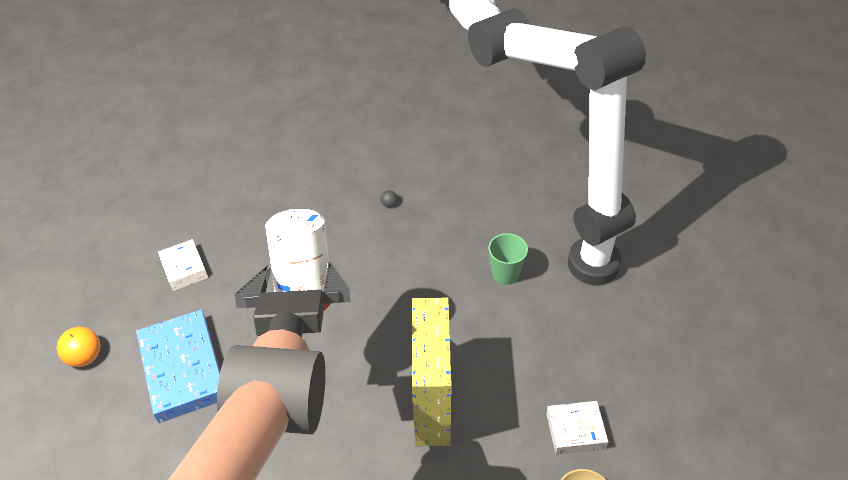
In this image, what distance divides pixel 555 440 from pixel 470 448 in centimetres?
14.1

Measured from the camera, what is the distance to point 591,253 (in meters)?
1.492

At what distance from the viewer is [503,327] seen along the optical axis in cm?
147.2

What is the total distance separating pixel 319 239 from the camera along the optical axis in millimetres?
1139

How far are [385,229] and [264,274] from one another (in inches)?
20.49

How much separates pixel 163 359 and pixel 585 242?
0.799 meters

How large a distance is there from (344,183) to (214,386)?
1.802ft

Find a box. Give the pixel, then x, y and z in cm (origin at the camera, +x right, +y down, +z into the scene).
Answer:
[576, 427], at (25.3, 31.1, 131.1)

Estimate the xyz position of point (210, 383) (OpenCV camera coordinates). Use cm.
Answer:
(-37.0, 24.9, 136.8)

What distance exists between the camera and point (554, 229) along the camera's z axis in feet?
5.325

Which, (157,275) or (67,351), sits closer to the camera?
(67,351)

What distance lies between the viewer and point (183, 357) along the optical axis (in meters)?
1.403

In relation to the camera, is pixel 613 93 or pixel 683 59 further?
pixel 683 59

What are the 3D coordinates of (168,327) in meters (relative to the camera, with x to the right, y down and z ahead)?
(-0.467, 0.160, 1.444)

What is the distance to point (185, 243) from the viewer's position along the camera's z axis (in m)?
1.578

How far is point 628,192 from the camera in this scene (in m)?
1.686

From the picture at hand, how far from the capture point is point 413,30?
2069 millimetres

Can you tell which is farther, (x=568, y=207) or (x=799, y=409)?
(x=568, y=207)
